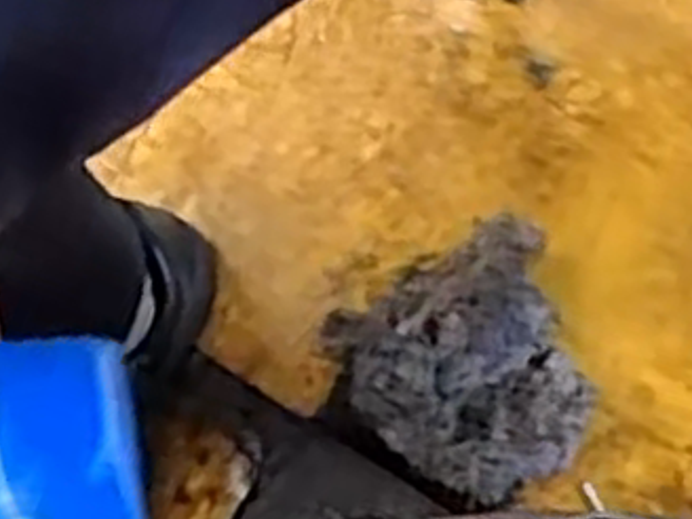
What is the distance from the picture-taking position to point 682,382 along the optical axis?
82.5cm

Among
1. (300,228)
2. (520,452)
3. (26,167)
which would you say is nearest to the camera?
(26,167)

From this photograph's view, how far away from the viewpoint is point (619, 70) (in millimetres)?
884

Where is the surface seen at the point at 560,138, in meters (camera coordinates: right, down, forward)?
(0.136, -0.078, 0.873)

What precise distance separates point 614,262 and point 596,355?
0.060m

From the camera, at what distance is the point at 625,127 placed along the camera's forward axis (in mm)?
869

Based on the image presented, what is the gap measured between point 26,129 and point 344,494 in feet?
1.464

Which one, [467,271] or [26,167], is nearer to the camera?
[26,167]

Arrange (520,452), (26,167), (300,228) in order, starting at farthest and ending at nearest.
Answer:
(300,228)
(520,452)
(26,167)

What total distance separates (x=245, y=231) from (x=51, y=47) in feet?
1.541

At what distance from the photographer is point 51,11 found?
41.8 cm

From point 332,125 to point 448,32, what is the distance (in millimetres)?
99

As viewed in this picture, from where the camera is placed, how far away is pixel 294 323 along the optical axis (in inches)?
34.18

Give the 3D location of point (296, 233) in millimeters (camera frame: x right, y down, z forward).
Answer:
(-31, -17, 880)

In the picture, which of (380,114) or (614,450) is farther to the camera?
(380,114)

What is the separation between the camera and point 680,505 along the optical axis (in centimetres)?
79.5

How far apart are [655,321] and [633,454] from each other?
0.084 meters

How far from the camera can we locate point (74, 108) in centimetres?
44.8

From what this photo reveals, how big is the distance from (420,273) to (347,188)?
0.243 ft

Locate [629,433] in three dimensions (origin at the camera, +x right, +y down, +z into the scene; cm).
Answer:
(17.1, 10.5, 81.9)

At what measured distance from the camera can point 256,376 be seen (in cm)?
87.0

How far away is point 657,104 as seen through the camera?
87.2 cm

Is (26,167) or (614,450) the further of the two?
(614,450)
